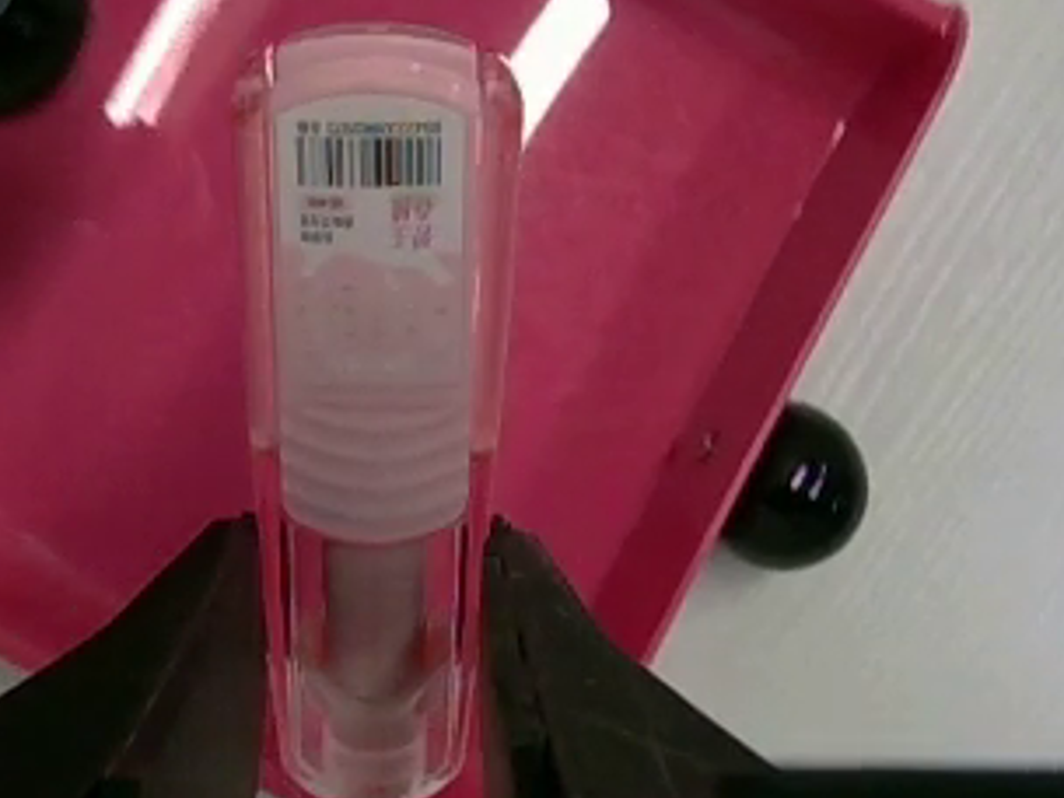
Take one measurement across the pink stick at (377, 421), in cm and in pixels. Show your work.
Physical size: about 2.4 cm
Opposite edges: (253, 421), (498, 421)
Size in pixels = 498 - 253 = 245 px
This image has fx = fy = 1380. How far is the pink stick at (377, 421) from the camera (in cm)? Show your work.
Distance from the camera = focal length * physical size / size in pixels = 1380 * 2.4 / 245 = 13.5 cm
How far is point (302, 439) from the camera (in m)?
0.131
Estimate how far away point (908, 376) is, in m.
0.267
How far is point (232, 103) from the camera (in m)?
0.255
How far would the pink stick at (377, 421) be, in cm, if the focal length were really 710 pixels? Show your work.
Distance from the camera = focal length * physical size / size in pixels = 710 * 2.4 / 245 = 7.0 cm
